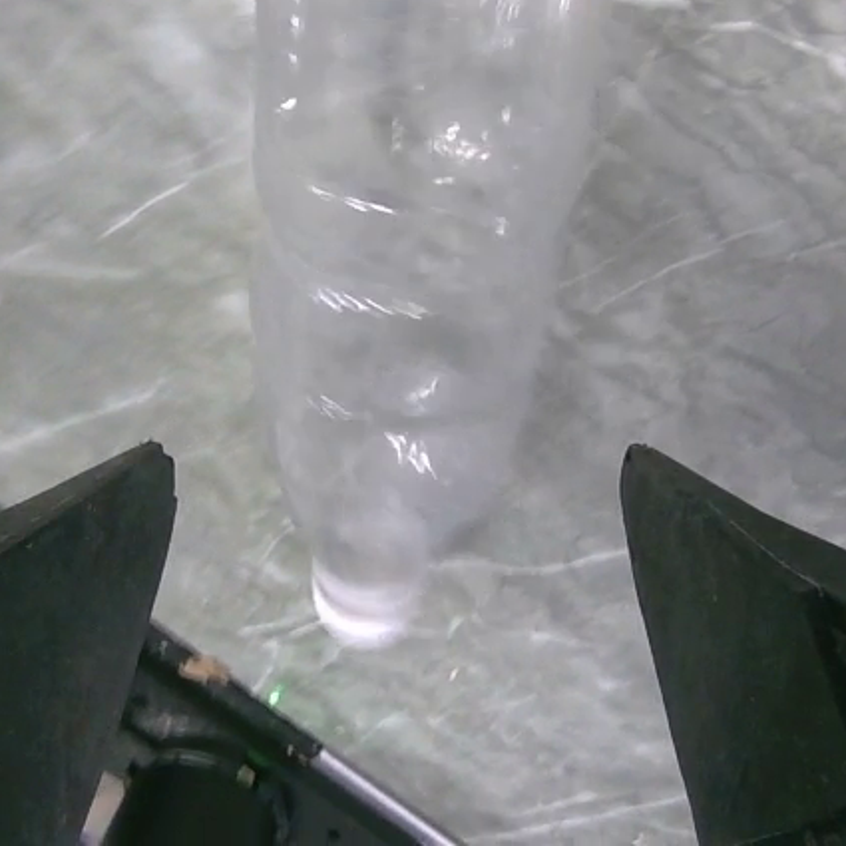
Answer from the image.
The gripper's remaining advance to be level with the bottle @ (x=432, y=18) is 9.3 cm.
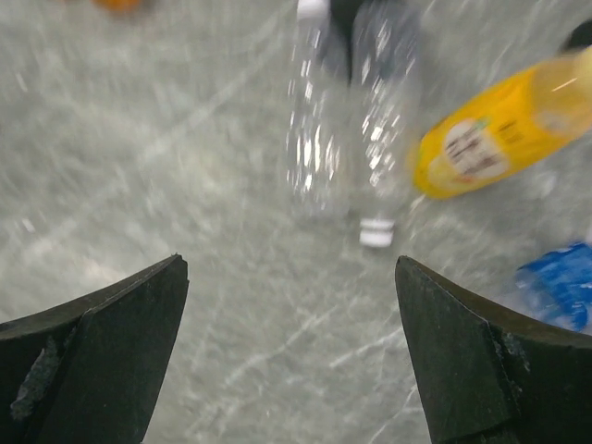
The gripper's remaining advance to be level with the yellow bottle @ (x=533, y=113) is 9.6 cm.
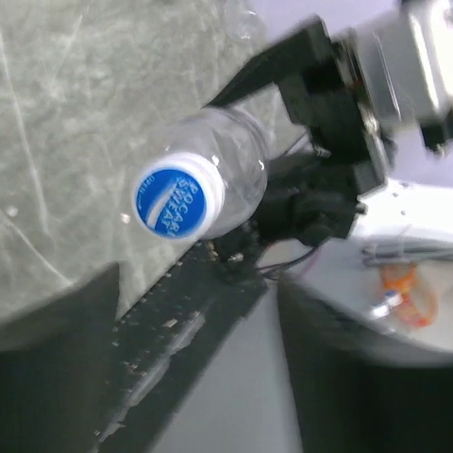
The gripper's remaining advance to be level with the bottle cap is 0.6 cm.
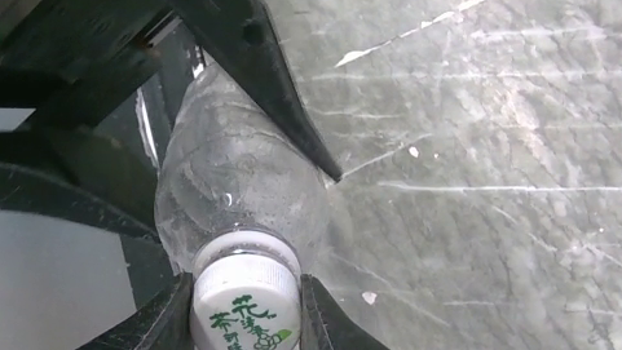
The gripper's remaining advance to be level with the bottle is 2.3 cm.
